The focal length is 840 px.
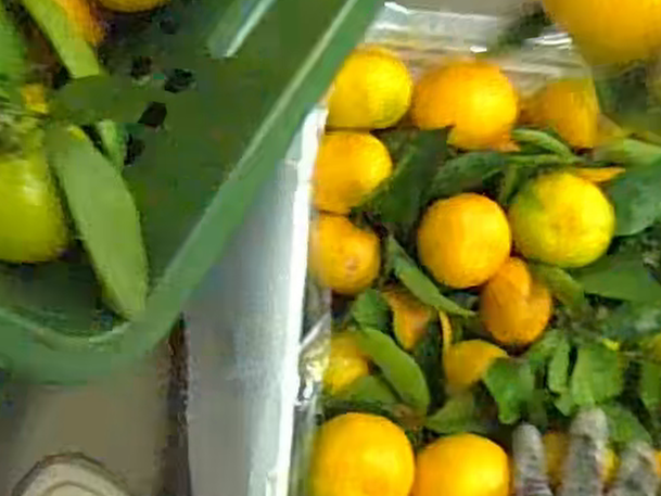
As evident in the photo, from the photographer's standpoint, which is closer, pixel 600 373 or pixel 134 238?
pixel 134 238

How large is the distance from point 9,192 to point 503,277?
328 mm

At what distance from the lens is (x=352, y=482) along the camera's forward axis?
0.470 meters

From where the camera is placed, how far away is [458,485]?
486mm

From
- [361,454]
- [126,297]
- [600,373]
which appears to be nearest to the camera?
[126,297]

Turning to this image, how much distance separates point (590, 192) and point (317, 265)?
6.64 inches

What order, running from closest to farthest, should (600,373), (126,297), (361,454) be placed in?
(126,297)
(361,454)
(600,373)

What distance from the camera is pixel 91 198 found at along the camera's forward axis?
0.971ft

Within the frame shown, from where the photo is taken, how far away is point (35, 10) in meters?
0.328

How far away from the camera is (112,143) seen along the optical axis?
32.8 cm

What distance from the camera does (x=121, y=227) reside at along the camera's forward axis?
0.984 ft

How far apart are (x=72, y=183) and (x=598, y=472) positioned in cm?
33.3

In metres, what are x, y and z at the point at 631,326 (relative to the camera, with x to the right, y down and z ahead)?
(0.185, 0.048, 0.545)

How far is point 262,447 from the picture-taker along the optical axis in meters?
0.455

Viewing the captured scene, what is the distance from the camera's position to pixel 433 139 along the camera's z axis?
21.33 inches

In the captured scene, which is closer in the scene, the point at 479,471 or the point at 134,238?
the point at 134,238

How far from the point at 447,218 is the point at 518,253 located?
0.050m

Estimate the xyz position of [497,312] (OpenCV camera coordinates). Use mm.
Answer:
(103, 39, 539)

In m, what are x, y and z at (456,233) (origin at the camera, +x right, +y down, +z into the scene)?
(0.075, -0.009, 0.520)

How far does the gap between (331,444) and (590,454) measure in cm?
14.1

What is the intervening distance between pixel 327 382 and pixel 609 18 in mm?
313

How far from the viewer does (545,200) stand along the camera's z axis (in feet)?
1.683
